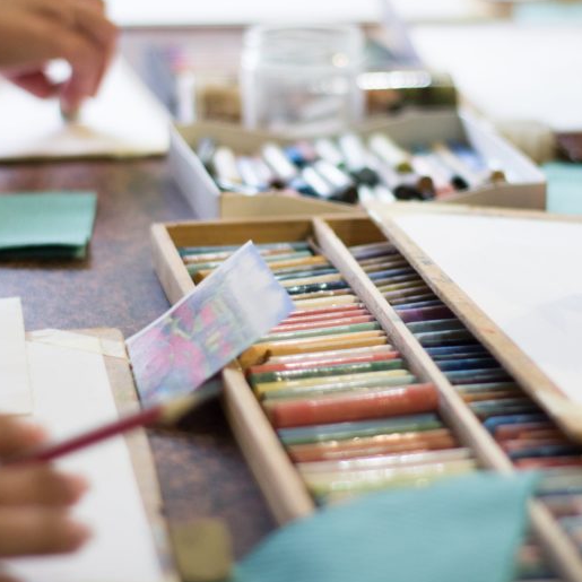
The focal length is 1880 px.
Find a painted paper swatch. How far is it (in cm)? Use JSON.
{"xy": [207, 327], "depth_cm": 84.5}
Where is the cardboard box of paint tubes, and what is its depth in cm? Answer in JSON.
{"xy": [352, 165], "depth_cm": 110.0}
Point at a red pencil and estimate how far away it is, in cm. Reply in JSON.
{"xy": [122, 425], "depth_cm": 70.7}
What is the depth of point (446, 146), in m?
1.16
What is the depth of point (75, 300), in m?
0.95
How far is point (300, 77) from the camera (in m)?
1.19
